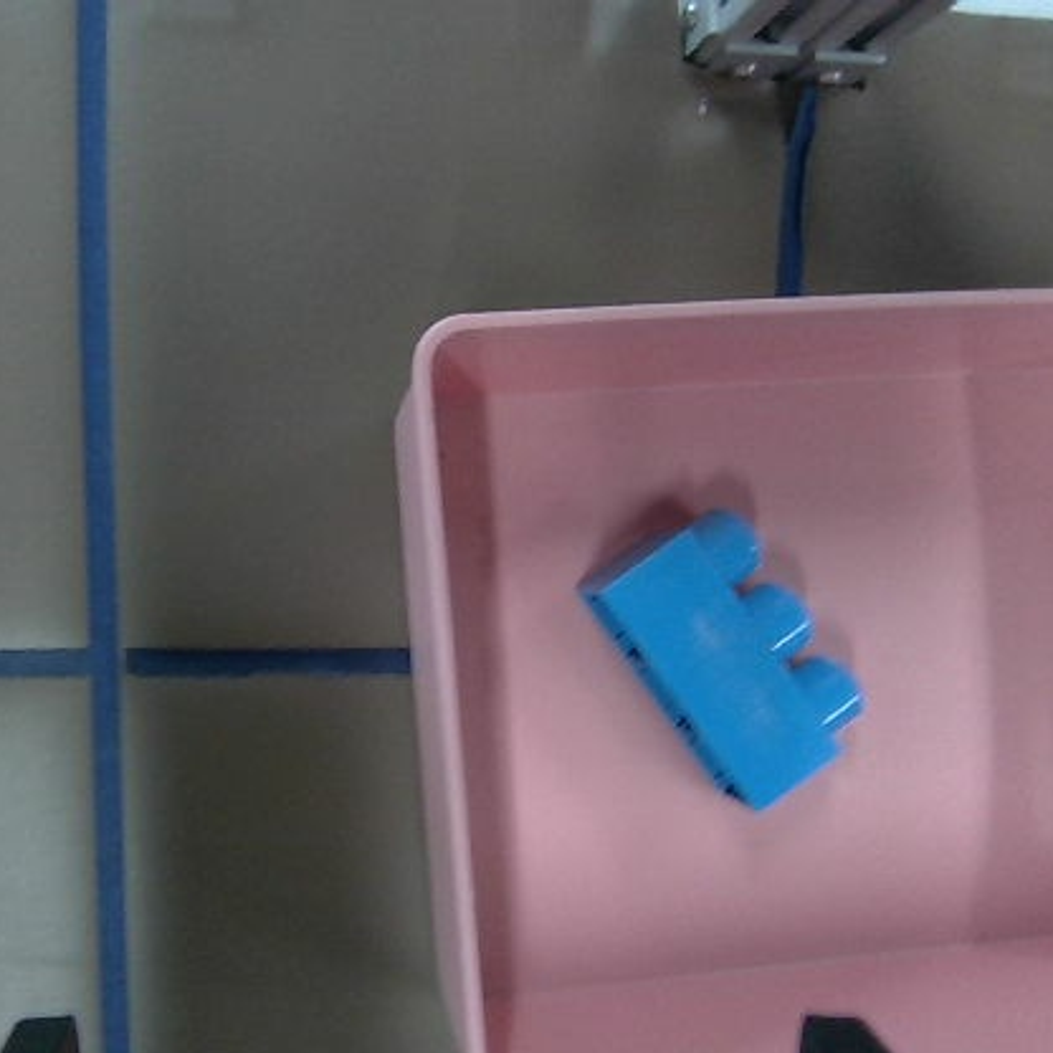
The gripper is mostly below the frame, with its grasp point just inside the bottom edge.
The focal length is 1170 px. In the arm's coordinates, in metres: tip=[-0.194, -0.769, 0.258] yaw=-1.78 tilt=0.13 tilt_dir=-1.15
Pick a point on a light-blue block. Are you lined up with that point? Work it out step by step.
Light-blue block: pixel (712, 646)
Spot straight below the gripper: (318, 749)
Gap right in the picture ≈ 0.130 m
Gap up in the picture ≈ 0.036 m
Picture right, in the arm's axes = (cos(yaw), sin(yaw)) = (cos(-1.78), sin(-1.78)) = (-0.208, -0.978)
Picture up, in the arm's axes = (-sin(yaw), cos(yaw)) = (0.978, -0.208)
Move = gap right * picture right + gap up * picture up = 0.130 * (-0.208, -0.978) + 0.036 * (0.978, -0.208) = (0.008, -0.135) m
Target = tip + move = (-0.194, -0.769) + (0.008, -0.135) = (-0.186, -0.904) m
Length of the move = sqrt(0.008^2 + (-0.135)^2) = 0.135 m
Lined up (within 0.02 m)? 0.135 >= 0.02, so no
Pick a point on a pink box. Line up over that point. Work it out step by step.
Pink box: pixel (937, 456)
Spot straight below the gripper: (318, 749)
Gap right in the picture ≈ 0.230 m
Gap up in the picture ≈ 0.102 m
Picture right, in the arm's axes = (cos(yaw), sin(yaw)) = (cos(-1.78), sin(-1.78)) = (-0.208, -0.978)
Picture up, in the arm's axes = (-sin(yaw), cos(yaw)) = (0.978, -0.208)
Move = gap right * picture right + gap up * picture up = 0.230 * (-0.208, -0.978) + 0.102 * (0.978, -0.208) = (0.052, -0.246) m
Target = tip + move = (-0.194, -0.769) + (0.052, -0.246) = (-0.142, -1.015) m
Length of the move = sqrt(0.052^2 + (-0.246)^2) = 0.251 m
Already lined up (within 0.02 m)? 0.251 >= 0.02, so no
